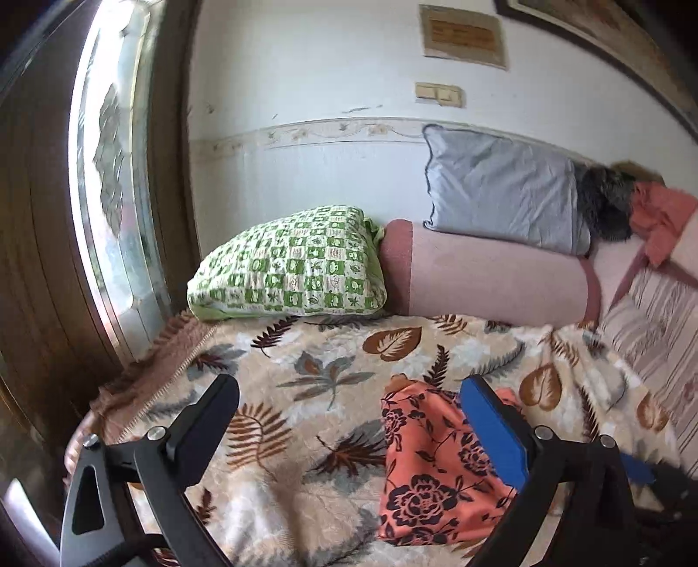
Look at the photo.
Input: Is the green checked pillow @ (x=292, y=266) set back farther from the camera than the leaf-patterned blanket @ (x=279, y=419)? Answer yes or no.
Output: Yes.
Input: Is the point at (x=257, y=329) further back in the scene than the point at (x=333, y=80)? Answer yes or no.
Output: No.
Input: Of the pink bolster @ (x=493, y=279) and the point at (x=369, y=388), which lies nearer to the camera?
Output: The point at (x=369, y=388).
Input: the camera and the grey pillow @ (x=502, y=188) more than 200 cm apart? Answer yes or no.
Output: No.
